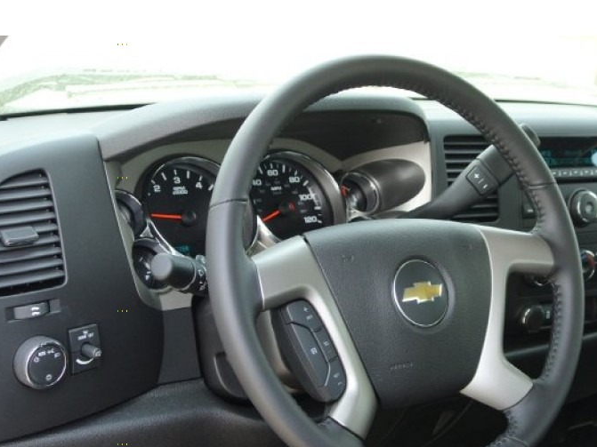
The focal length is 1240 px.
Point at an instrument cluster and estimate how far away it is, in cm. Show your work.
Position in the image: (271, 196)
Edges: (126, 219), (422, 178)
Span in the image = sqrt((422 - 126)**2 + (219 - 178)**2) = 299 px
Actual span ~ 32.3 cm
Depth = focal length * actual span / span in the image = 1240 * 32.3 / 299 = 134.0 cm
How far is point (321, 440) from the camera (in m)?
1.11
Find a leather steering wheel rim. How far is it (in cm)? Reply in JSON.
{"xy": [257, 297], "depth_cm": 112.6}
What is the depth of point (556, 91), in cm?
190.4
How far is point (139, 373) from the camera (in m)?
1.29
